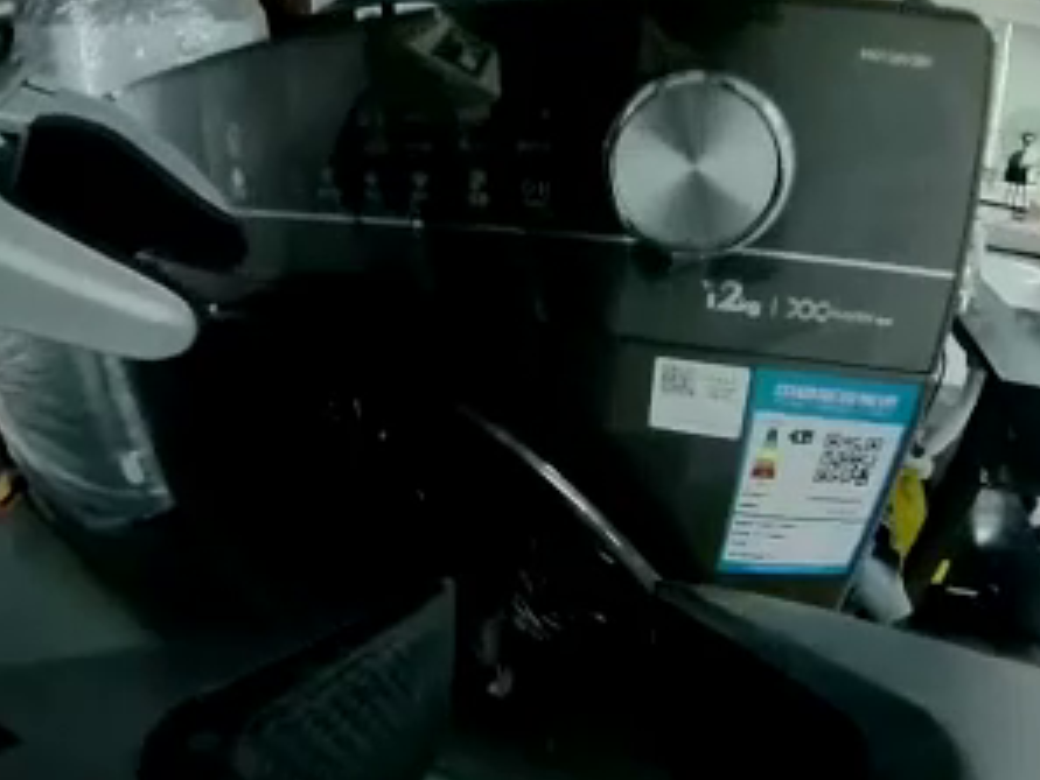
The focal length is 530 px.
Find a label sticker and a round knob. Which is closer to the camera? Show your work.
Label sticker: at (814, 442), depth ≈ 20.8 cm
Round knob: at (698, 162), depth ≈ 17.2 cm
Depths: 17.2 < 20.8
Closer: round knob
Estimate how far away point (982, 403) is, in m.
0.529
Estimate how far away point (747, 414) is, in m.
0.214
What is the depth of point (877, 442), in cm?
20.1
